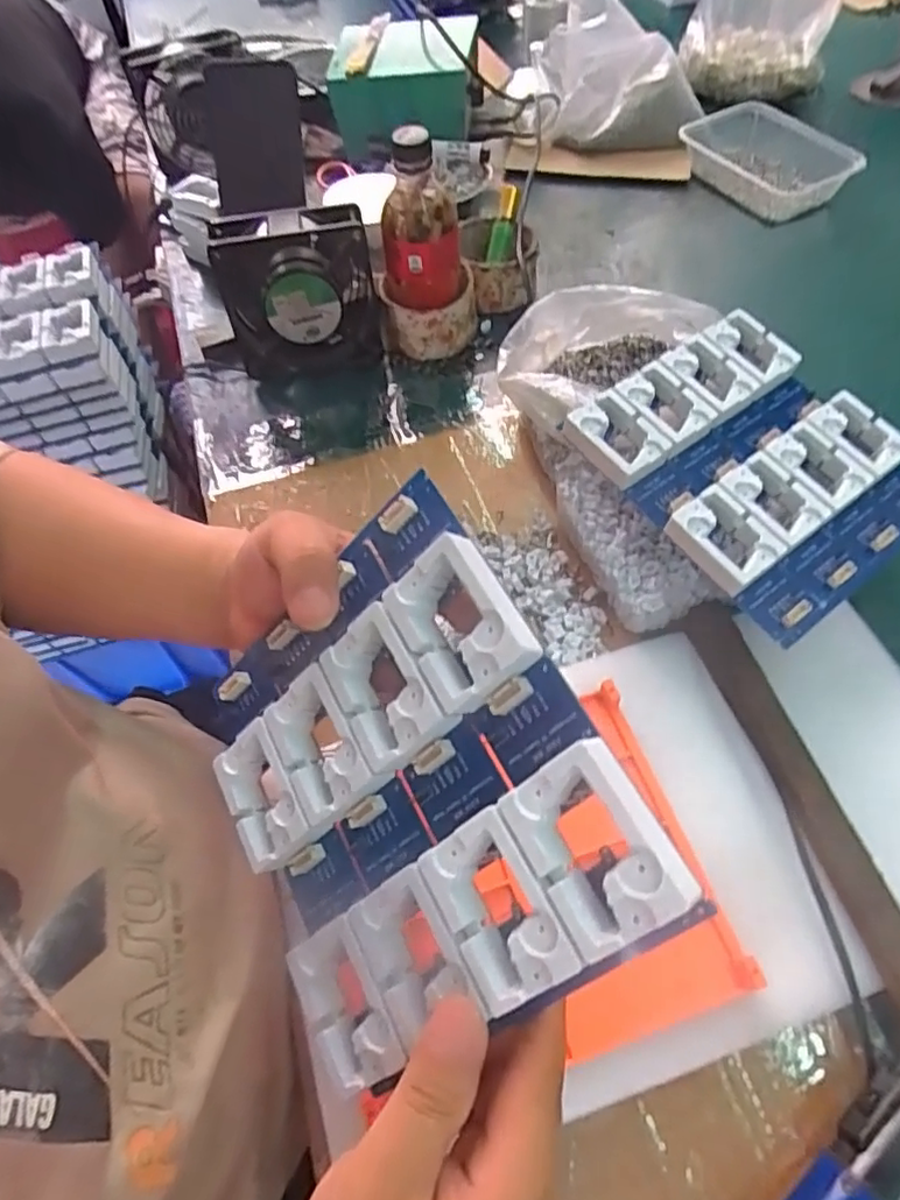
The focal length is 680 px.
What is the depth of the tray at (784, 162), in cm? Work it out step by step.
Edges: (683, 125), (829, 201)
True size ≈ 17.3 cm
Size in pixels = sqrt((829 - 683)^2 + (201 - 125)^2) = 165 px
Distance = focal length * true size / size in pixels = 680 * 17.3 / 165 = 71.3 cm
